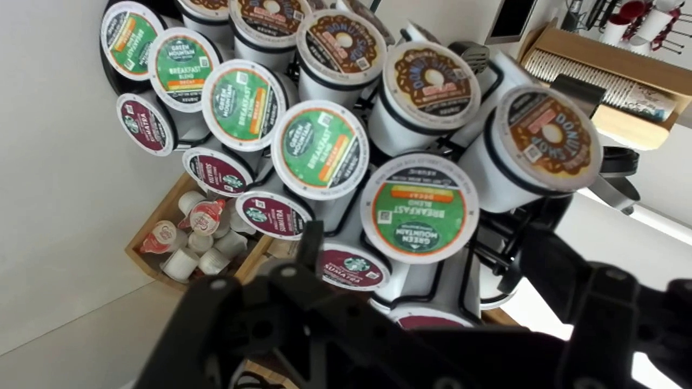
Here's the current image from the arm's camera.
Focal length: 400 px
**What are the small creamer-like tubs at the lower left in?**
The small white and red tubs are in a wooden box or drawer.

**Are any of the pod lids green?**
Yes, several of the pod lids are green.

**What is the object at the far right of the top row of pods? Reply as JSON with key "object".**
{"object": "coffee pod with a brown donut-themed lid"}

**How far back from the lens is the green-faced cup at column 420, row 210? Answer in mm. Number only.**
173

